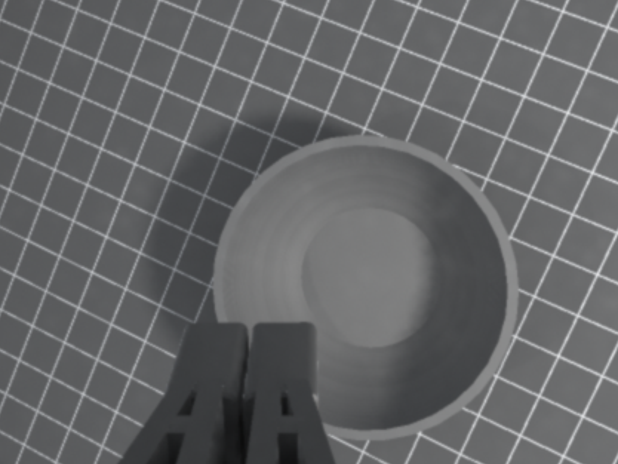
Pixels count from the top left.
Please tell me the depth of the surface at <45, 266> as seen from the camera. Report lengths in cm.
27.3 cm
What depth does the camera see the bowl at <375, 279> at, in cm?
24.5 cm
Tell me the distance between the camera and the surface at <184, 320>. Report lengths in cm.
26.3 cm
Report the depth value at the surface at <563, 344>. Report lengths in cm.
23.8 cm
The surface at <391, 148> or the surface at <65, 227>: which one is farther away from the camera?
The surface at <65, 227>
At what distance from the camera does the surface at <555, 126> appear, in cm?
23.6 cm
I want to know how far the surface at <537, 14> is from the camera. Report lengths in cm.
23.5 cm
